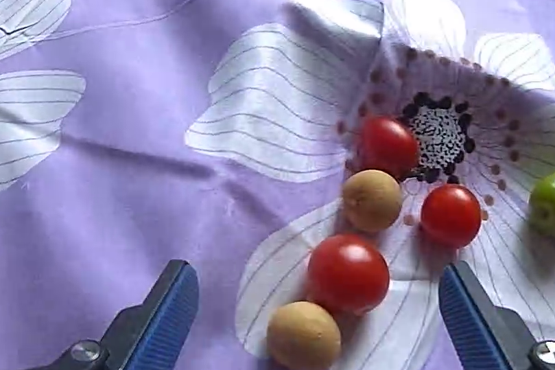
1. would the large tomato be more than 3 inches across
Nope.
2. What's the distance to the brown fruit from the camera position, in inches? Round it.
5 inches.
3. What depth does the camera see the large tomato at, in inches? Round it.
6 inches.
